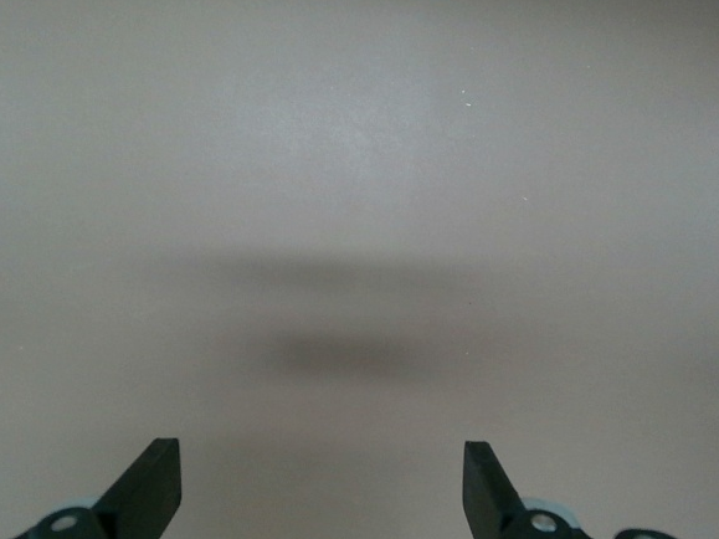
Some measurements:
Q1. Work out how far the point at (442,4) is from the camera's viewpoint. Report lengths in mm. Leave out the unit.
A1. 435

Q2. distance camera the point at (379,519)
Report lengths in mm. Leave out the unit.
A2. 506

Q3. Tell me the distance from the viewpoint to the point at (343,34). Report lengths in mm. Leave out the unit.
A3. 437

